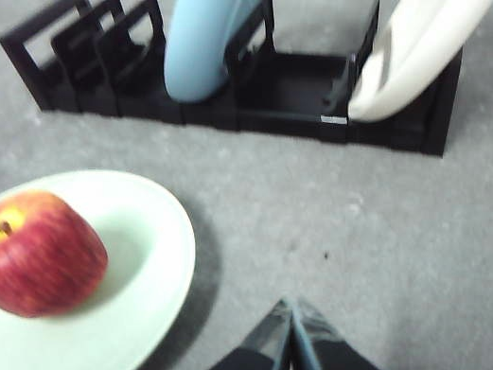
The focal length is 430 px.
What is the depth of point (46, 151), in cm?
39.6
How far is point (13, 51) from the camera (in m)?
0.39
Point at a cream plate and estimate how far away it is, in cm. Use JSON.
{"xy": [40, 360], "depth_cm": 25.7}
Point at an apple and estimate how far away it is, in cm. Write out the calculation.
Position in the image: (45, 257)
Edge pixels: (44, 191), (44, 315)
Size in pixels = 315 − 191 = 124 px
True size ≈ 7.2 cm
Distance = focal length × true size / size in pixels = 430 × 7.2 / 124 = 25.0 cm
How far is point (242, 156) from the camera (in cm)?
36.6
